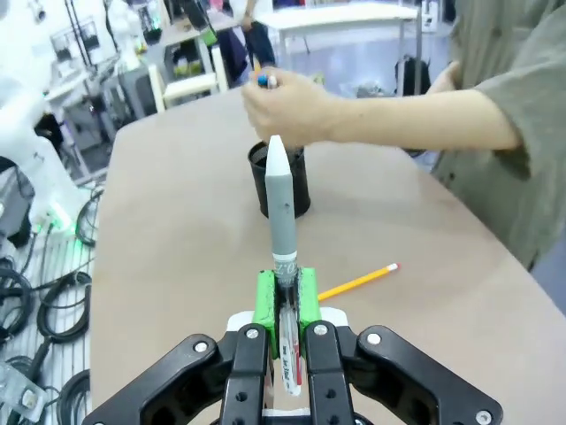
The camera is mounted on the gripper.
Please report the distance between the lens and pixel 49,405. 0.403 m
what depth is pixel 135,168 at 0.658 m
What's the 3D distance the grey pen at pixel 283,212 to pixel 380,20? 2.159 m
How far from pixel 80,369 is pixel 422,191? 0.689 m
Give the depth of pixel 268,110 relative to the camera. 0.369 m
